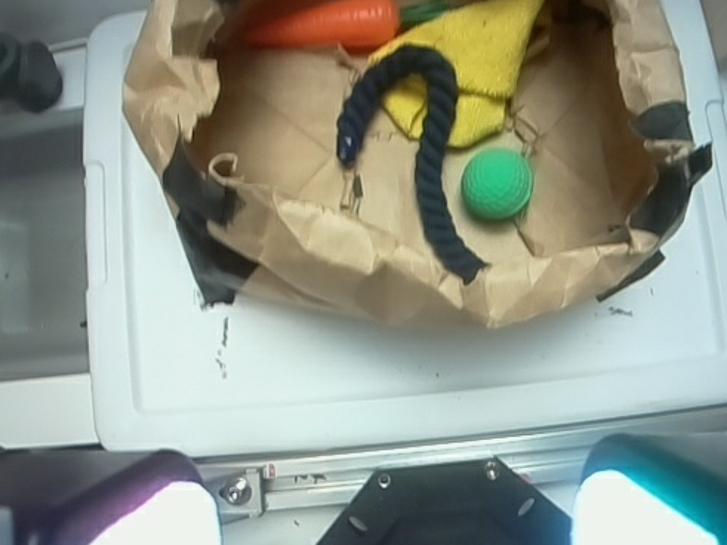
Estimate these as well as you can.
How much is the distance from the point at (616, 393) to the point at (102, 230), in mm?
323
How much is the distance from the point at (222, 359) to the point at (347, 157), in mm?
140
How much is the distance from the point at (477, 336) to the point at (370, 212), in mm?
97
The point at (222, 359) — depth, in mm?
288
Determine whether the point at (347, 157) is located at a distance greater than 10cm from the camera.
yes
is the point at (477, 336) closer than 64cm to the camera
yes
